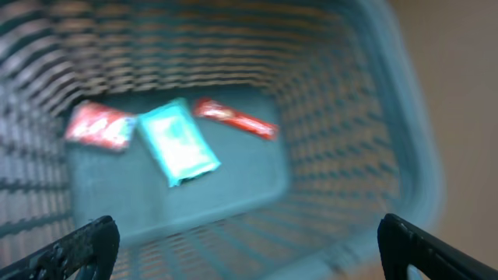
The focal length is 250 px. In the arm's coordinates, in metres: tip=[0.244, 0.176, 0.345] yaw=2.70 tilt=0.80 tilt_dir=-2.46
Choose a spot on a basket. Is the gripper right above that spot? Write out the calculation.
Basket: pixel (298, 61)
Spot straight below the gripper: (161, 210)
Error right in the image ≈ 0.177 m
Error up in the image ≈ 0.234 m
Image right, in the arm's axes = (cos(yaw), sin(yaw)) = (cos(2.70), sin(2.70)) = (-0.904, 0.427)
Image up, in the arm's axes = (-sin(yaw), cos(yaw)) = (-0.427, -0.904)
Move = error right * image right + error up * image up = 0.177 * (-0.904, 0.427) + 0.234 * (-0.427, -0.904) = (-0.260, -0.136) m
New position = tip + move = (0.244, 0.176) + (-0.260, -0.136) = (-0.016, 0.040) m
Length of the move = sqrt((-0.260)^2 + (-0.136)^2) = 0.293 m
Lined up (within 0.02 m)? 0.293 >= 0.02, so no
